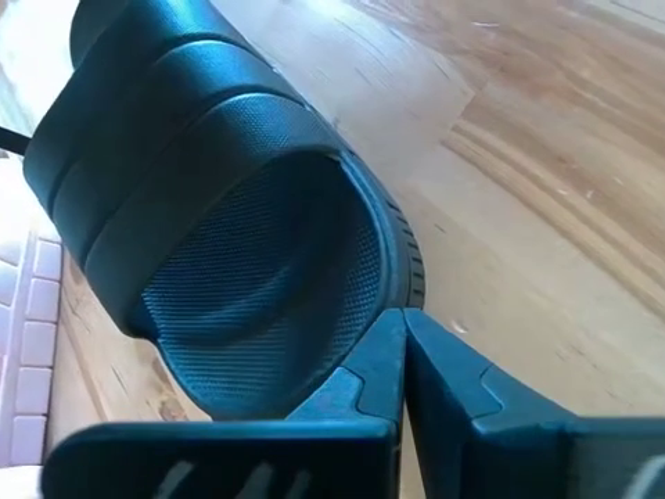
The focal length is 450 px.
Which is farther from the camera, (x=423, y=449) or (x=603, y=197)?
(x=603, y=197)

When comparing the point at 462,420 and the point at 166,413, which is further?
the point at 166,413

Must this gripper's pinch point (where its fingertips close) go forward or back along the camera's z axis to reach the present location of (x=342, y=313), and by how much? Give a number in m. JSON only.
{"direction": "forward", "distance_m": 0.023}

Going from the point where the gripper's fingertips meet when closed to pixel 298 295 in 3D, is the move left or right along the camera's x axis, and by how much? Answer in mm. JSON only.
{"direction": "left", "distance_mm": 29}

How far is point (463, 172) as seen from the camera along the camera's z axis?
0.145 meters

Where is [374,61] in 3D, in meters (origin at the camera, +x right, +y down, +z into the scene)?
(0.017, -0.075, 0.179)

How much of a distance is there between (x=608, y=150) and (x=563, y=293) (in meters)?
0.042

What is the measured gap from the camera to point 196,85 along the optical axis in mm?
132

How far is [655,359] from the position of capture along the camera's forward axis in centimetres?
10.3

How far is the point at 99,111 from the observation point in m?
0.141

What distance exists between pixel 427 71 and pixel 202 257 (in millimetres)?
103

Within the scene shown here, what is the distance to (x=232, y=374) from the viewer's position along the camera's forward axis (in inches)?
5.59

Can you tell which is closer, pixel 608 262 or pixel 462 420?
pixel 462 420

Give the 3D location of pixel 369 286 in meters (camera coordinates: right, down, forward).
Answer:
(0.011, 0.010, 0.128)

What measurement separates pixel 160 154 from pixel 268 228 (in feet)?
0.124

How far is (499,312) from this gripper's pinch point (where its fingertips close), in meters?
0.036

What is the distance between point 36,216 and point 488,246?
0.267m

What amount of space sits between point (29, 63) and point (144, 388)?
35.4 cm

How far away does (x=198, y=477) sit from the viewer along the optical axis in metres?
0.037

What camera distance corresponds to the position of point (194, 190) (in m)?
0.129

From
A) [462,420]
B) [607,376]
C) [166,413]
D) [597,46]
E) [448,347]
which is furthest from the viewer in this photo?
[166,413]

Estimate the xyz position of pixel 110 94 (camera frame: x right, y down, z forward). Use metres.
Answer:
(-0.067, -0.046, 0.140)

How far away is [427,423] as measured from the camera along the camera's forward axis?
0.258ft

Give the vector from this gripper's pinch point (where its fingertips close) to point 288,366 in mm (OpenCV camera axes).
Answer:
(-31, 16, 27)

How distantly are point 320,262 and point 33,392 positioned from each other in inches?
7.80

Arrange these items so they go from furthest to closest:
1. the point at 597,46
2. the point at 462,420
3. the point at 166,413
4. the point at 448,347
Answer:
the point at 166,413, the point at 597,46, the point at 448,347, the point at 462,420

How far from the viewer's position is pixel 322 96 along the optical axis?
191mm
